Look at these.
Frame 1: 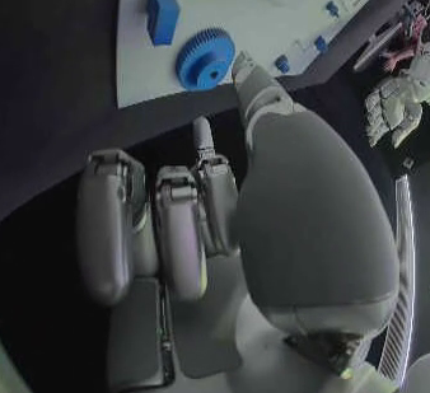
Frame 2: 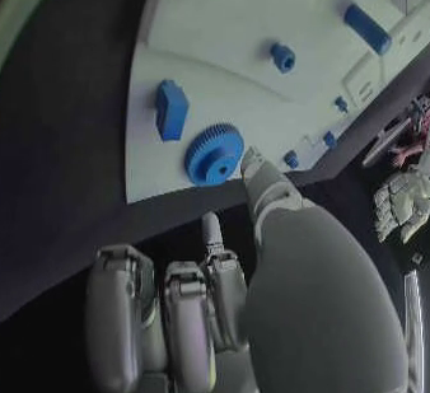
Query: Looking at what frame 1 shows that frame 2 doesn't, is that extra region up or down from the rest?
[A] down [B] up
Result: A
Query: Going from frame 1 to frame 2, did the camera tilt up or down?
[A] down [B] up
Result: B
